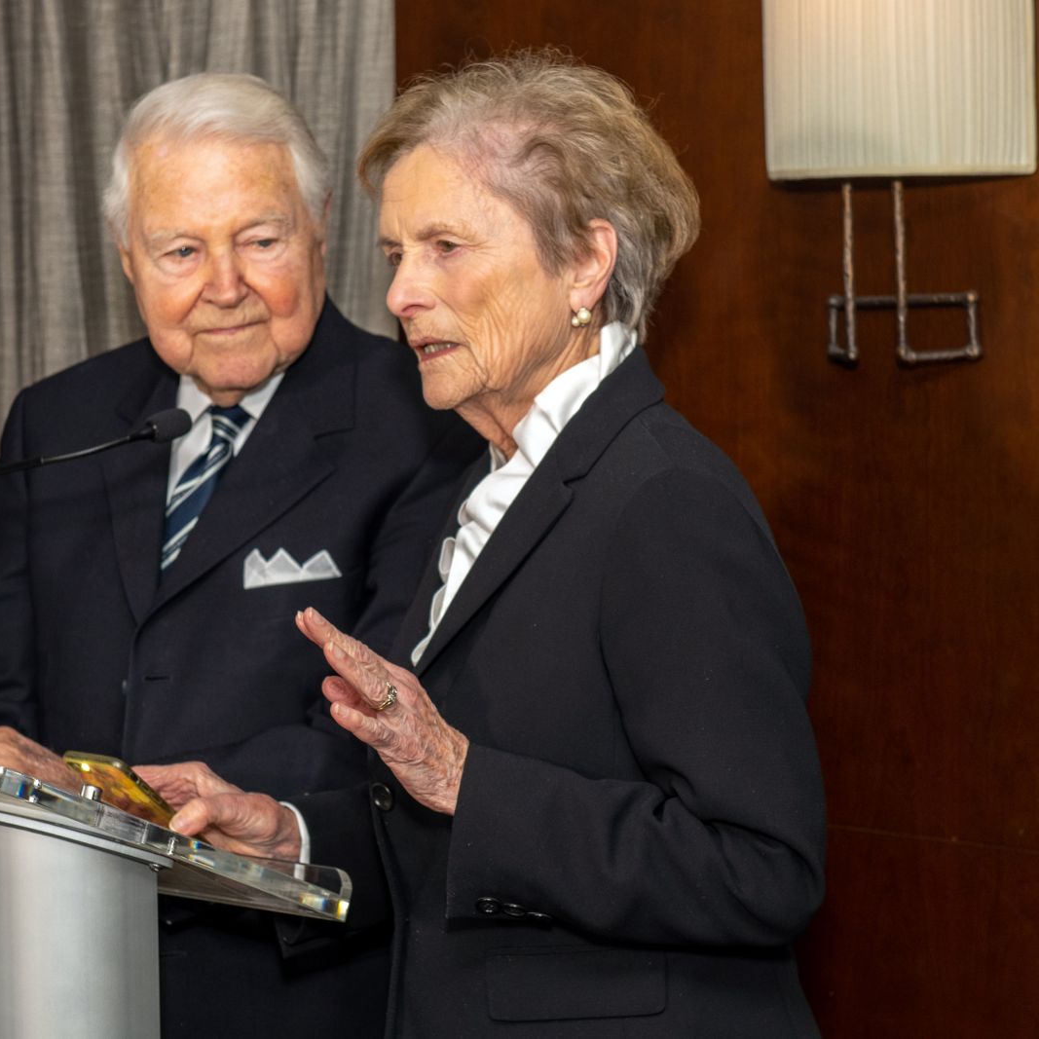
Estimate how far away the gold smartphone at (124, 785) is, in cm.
265.7
